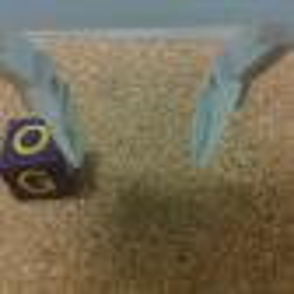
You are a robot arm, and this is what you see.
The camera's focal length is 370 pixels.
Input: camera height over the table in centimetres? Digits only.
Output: 18.4
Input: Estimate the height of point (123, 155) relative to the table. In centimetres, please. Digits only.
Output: 0.0
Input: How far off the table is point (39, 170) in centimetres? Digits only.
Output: 2.8
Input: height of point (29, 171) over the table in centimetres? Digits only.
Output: 2.8
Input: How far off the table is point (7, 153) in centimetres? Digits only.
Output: 3.4
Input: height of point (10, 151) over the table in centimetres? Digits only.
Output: 3.4
